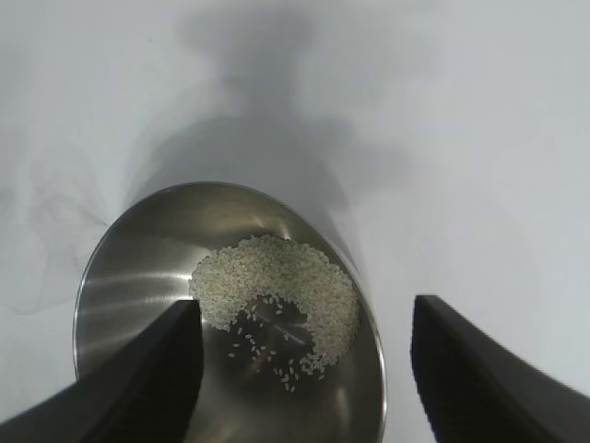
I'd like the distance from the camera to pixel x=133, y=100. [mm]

I'd say 367 millimetres.

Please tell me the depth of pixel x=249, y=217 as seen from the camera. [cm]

Somewhere near 30.2 centimetres.

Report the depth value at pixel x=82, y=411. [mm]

Pixel x=82, y=411 sits about 72 millimetres away.

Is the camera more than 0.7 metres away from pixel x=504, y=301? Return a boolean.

False

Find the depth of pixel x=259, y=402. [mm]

Roughly 312 millimetres from the viewpoint.

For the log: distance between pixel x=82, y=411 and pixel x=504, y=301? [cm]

Roughly 25.3 centimetres in a straight line.

